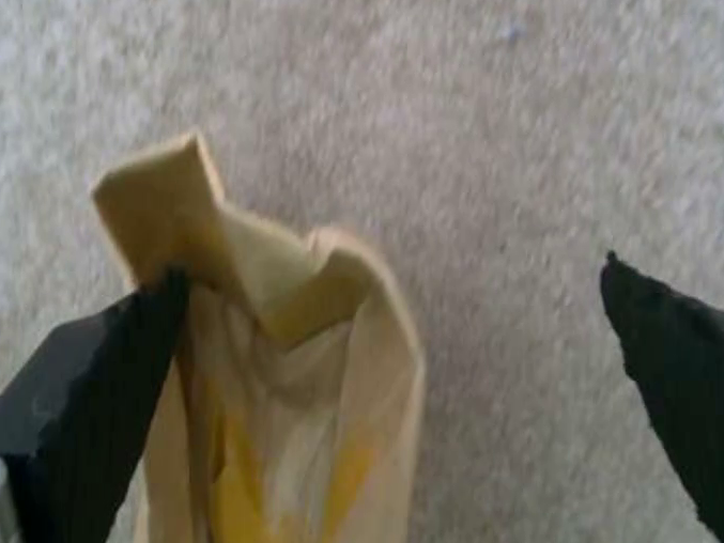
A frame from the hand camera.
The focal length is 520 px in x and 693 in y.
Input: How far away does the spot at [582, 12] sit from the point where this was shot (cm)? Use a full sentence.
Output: In this image, the depth of the spot at [582, 12] is roughly 18.4 cm.
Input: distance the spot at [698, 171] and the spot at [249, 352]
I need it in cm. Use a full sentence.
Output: The distance from the spot at [698, 171] to the spot at [249, 352] is 14.7 cm.
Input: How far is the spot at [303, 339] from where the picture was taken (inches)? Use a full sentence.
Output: Looking through the camera, the spot at [303, 339] is about 6.2 in away.
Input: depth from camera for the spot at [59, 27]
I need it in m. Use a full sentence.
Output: The z-distance from the camera to the spot at [59, 27] is 0.241 m.
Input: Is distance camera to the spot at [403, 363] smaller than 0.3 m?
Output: yes
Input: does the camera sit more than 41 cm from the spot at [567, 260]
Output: no
